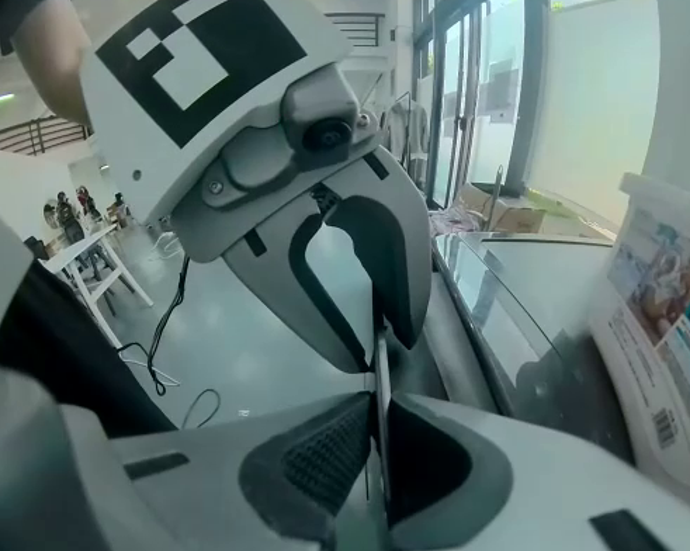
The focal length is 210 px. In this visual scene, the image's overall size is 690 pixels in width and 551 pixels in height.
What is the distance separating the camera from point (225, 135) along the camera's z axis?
0.080 metres

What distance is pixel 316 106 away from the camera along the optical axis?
0.255 ft

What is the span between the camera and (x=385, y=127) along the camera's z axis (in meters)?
2.471

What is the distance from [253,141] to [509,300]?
17.6cm

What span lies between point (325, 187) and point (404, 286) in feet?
0.237

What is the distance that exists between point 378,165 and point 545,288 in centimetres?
15.4

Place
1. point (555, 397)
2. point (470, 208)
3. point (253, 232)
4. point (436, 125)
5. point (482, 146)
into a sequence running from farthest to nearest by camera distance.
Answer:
point (436, 125) → point (482, 146) → point (470, 208) → point (253, 232) → point (555, 397)

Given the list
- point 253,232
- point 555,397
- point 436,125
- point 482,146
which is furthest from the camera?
point 436,125

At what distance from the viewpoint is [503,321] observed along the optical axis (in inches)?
4.07

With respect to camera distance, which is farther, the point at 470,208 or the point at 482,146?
the point at 482,146

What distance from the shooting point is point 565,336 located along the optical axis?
0.082 meters

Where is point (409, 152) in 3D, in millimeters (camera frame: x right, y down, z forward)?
(789, -1617, 2473)

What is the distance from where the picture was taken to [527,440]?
29 millimetres

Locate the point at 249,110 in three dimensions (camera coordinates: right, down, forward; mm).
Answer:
(-43, -71, 78)

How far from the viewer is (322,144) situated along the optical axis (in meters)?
0.092

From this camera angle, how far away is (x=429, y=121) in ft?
7.252

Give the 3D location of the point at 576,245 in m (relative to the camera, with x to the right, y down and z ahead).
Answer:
(0.293, -0.046, 0.175)

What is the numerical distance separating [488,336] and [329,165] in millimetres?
129

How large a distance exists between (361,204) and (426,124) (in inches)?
117.57

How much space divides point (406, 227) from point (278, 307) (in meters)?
0.085

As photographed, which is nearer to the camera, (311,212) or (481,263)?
(311,212)

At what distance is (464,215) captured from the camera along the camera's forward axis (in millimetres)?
1050
